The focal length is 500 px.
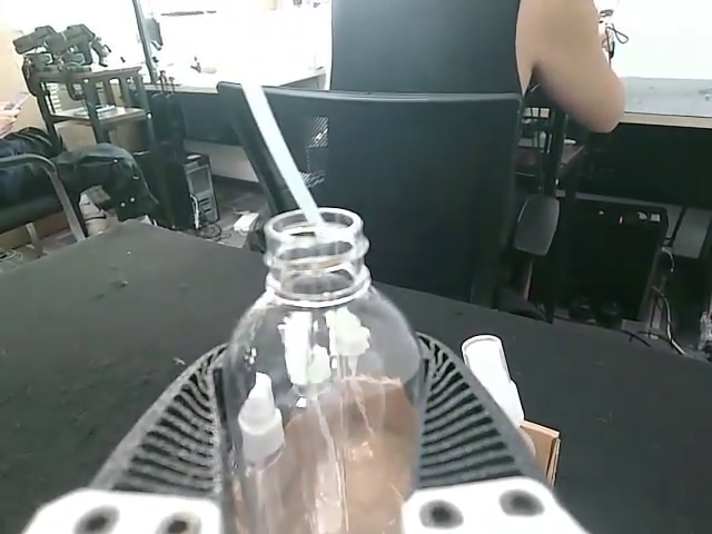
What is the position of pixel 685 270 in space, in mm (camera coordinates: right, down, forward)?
(1195, 35, 1799)

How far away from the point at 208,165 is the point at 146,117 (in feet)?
1.078

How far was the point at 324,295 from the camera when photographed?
109 mm

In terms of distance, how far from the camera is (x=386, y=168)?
27.89 inches

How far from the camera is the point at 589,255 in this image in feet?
5.525

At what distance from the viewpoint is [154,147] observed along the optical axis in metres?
2.218

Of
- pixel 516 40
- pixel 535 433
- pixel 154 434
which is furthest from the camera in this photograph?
pixel 516 40

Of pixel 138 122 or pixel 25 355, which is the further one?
pixel 138 122

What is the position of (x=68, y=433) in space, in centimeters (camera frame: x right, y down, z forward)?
(-21.0, 12.9, 37.9)

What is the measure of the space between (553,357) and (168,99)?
2249 mm

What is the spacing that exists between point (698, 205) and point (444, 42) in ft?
4.299

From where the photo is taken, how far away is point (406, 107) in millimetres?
651

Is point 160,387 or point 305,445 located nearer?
point 305,445

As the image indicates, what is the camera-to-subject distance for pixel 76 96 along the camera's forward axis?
6.733ft

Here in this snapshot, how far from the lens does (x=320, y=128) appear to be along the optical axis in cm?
70.9

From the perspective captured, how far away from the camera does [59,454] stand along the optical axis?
36.3 centimetres

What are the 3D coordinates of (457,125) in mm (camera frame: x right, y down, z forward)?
(139, -174, 648)

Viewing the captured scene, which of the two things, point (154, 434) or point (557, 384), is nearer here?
point (154, 434)

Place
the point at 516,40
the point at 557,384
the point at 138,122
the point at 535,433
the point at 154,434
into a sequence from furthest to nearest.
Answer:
the point at 138,122 > the point at 516,40 > the point at 557,384 > the point at 535,433 > the point at 154,434

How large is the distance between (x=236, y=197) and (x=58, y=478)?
238.4 centimetres

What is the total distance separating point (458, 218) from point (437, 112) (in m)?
0.154

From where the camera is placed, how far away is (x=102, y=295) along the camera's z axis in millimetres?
548

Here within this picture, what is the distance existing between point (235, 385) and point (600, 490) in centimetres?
30.0
